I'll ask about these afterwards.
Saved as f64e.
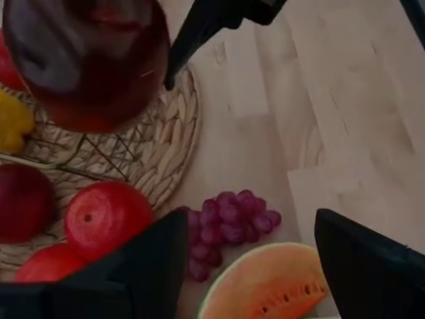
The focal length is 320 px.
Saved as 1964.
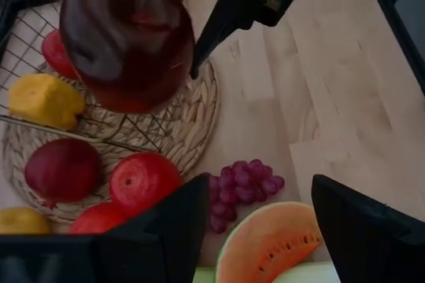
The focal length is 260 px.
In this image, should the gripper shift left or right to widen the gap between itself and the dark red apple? right
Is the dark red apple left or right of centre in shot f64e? left
